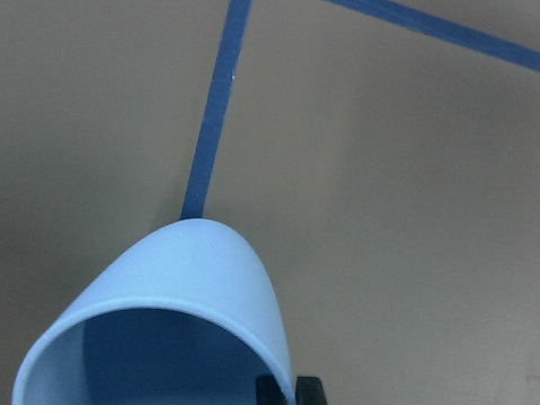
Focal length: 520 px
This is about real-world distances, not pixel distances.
- Straight-line distance, the spot at (526, 110) to the spot at (105, 181)? Answer in a sentence.
- The distance is about 220 mm.
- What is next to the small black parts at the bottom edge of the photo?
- The rim of a light blue, hollow, cup-like object is next to them.
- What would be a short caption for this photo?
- Light blue cup-like object above a grey surface
- Could you estimate how far the blue cup at (179, 322) is from the camera? Tell me briefly.
- About 237 mm from the camera.
- What's the camera's distance to the spot at (27, 306)? Answer in a sentence.
- Its depth is about 230 mm.
- How far back from the lens is the spot at (105, 181)? Answer in a sentence.
- The camera is 235 mm from the spot at (105, 181).
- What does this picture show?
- A close-up view shows a light blue, rounded, hollow object, like a cup, at the lower left, with a grey surface marked by blue lines behind it and small black parts at the bottom edge.
